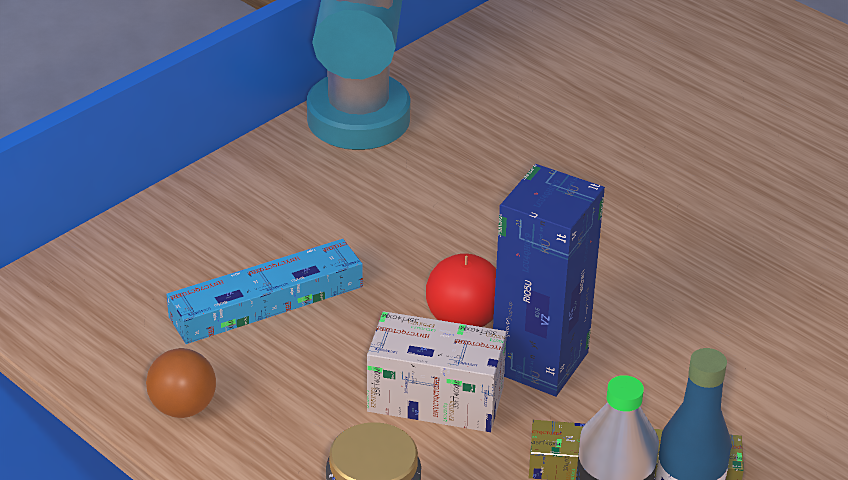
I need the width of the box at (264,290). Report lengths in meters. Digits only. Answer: 0.06
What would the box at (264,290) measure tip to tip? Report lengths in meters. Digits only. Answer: 0.20
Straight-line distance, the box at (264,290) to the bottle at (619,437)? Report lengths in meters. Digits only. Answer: 0.48
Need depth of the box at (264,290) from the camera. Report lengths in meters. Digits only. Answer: 1.90
